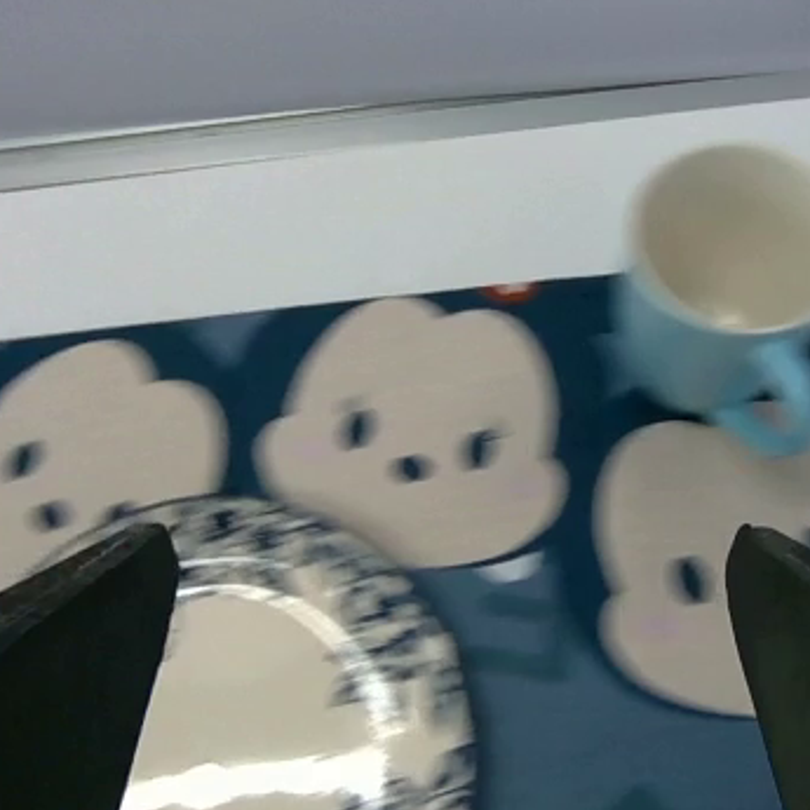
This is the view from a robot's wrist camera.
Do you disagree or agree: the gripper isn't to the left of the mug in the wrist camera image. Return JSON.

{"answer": "disagree"}

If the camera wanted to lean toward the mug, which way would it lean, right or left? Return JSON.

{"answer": "right"}

